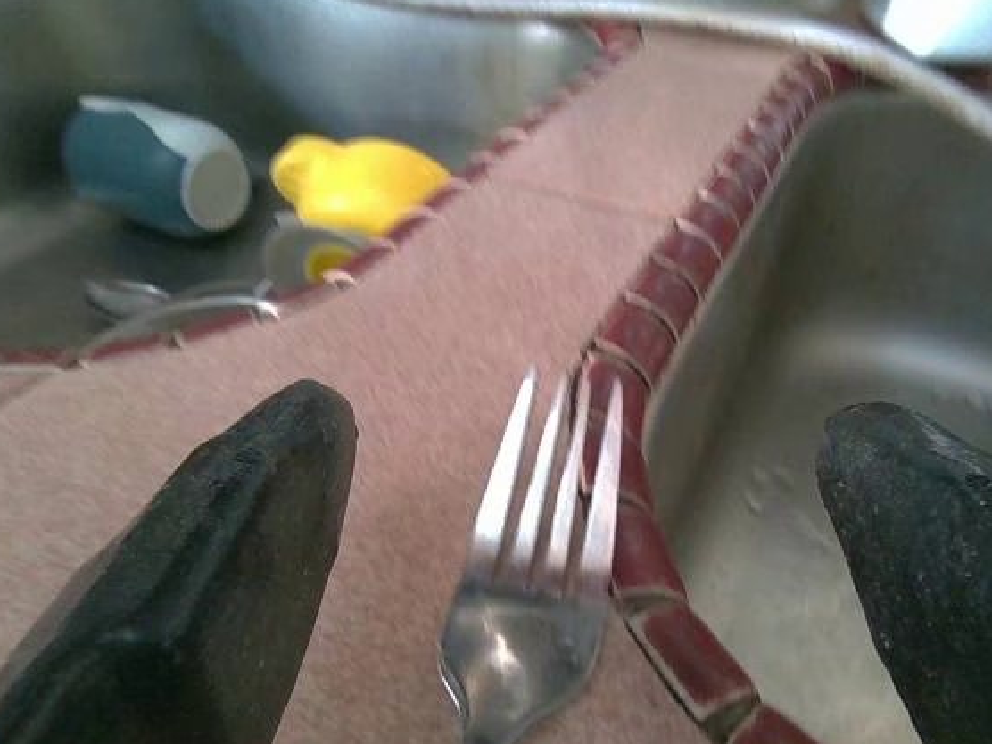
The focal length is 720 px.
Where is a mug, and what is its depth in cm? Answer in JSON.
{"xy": [163, 166], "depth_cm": 44.7}
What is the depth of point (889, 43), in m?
0.305
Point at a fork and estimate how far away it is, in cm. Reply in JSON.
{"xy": [520, 639], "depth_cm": 10.7}
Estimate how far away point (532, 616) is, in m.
0.109
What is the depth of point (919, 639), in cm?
7.9
